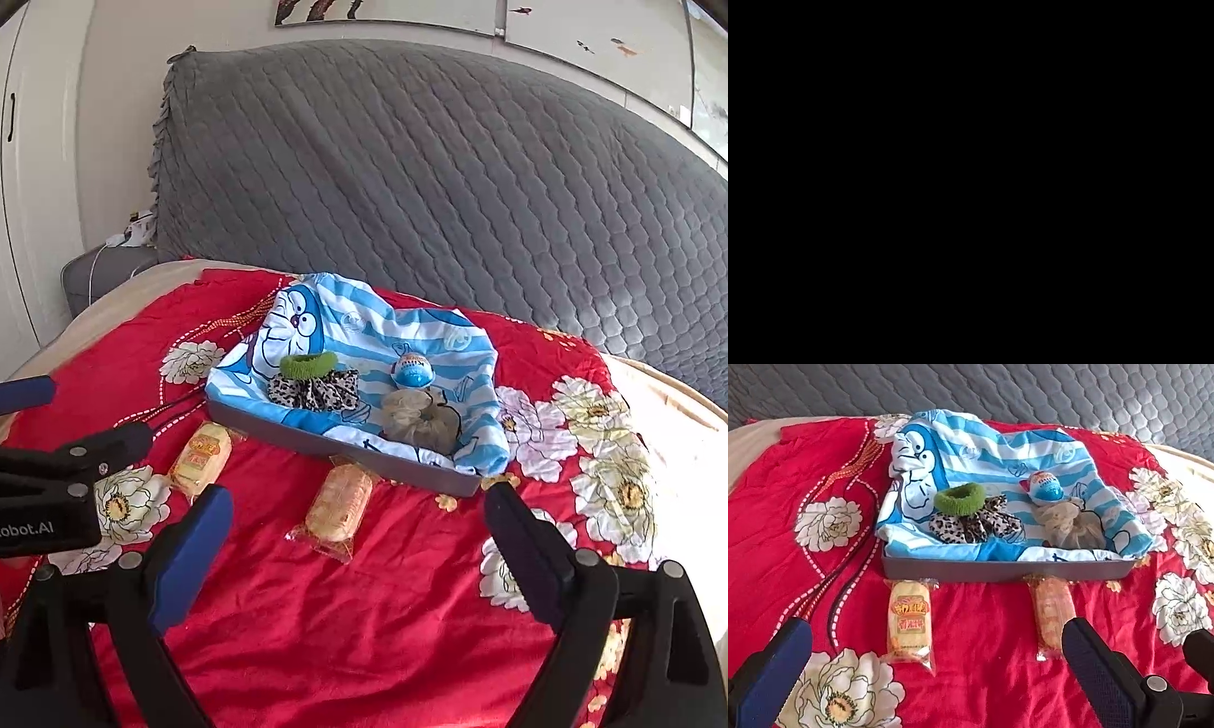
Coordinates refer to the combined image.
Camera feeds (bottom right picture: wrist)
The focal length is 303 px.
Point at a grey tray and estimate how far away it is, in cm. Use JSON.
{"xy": [1003, 572], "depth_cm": 31.9}
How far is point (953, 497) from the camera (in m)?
0.356
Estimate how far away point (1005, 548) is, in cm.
31.6
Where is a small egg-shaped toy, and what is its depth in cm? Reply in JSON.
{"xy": [1047, 486], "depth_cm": 38.1}
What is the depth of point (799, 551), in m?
0.331
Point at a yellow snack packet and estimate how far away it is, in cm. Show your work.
Position in the image: (909, 623)
Edges: (887, 626), (931, 626)
Apparent span = 931 − 887 = 44 px
True span ≈ 4.1 cm
Depth = focal length × true span ÷ apparent span = 303 × 4.1 ÷ 44 = 28.2 cm
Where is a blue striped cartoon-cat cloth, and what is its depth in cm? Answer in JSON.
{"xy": [993, 461], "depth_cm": 45.5}
